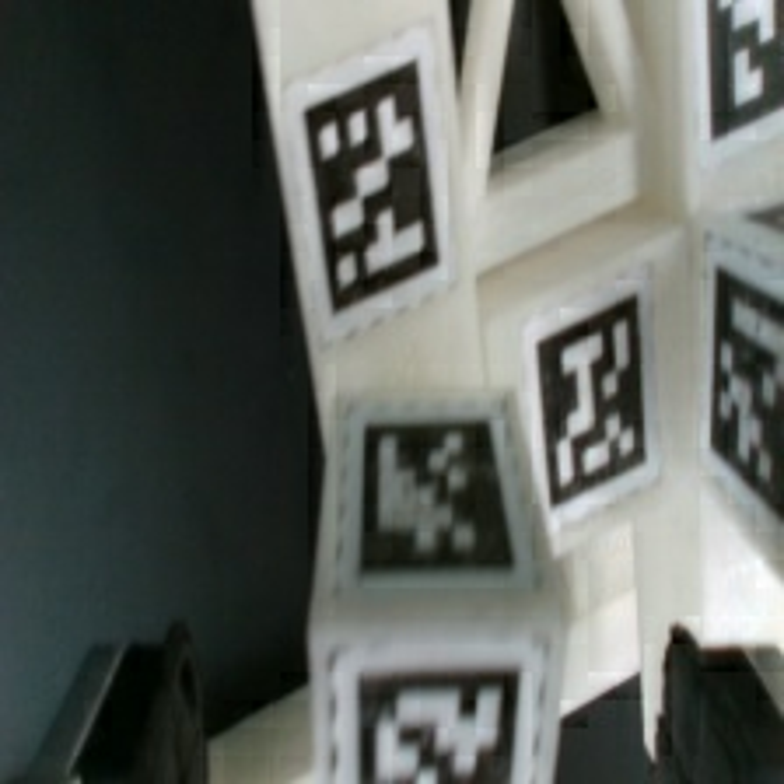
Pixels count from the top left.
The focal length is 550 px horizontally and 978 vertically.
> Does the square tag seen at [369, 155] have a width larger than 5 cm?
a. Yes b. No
b. No
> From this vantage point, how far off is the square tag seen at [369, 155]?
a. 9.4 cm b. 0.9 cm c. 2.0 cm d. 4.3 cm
a. 9.4 cm
